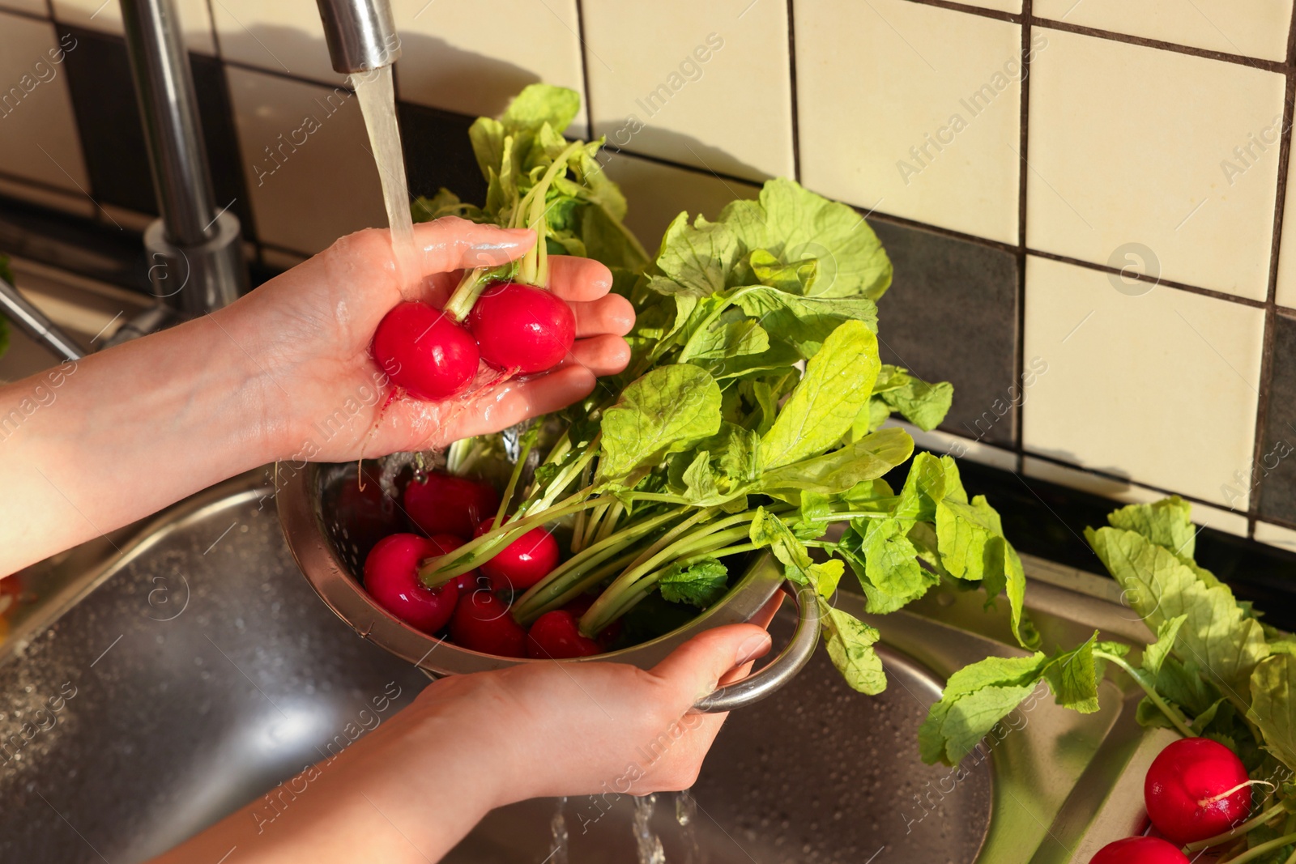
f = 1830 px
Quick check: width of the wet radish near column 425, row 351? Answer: I'd put it at 2.9 centimeters.
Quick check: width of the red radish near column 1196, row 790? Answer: I'd put it at 3.2 centimeters.
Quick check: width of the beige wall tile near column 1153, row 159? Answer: I'd put it at 9.1 centimeters.
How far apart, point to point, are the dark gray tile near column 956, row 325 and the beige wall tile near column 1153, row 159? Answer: Just about 10.4 centimeters.
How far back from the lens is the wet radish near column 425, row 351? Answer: Close to 63.1 centimeters.
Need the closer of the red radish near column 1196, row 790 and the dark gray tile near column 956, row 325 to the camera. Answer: The red radish is nearer the lens.
